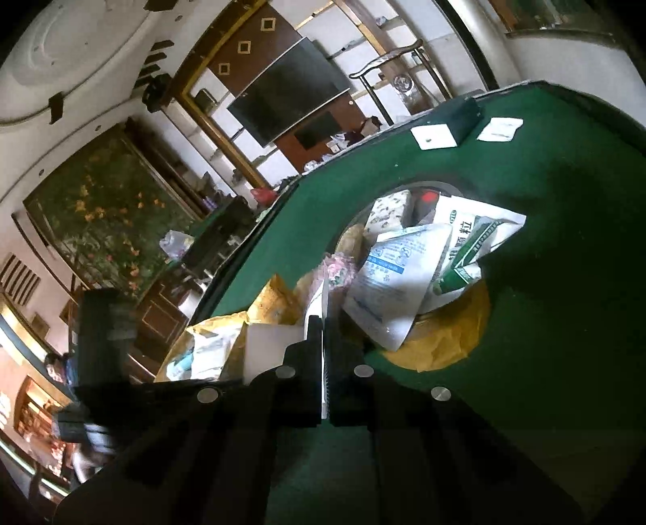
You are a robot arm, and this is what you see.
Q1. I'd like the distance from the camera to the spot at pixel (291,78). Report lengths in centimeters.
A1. Around 217.4 cm.

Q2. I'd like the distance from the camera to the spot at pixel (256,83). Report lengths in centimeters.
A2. Around 232.5 cm.

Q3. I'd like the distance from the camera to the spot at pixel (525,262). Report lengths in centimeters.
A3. Around 16.9 cm.

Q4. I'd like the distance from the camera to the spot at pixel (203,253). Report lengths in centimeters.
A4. Around 207.4 cm.

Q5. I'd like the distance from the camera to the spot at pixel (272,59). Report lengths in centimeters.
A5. Around 208.5 cm.

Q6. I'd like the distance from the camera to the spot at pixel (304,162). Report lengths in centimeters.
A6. Around 309.6 cm.

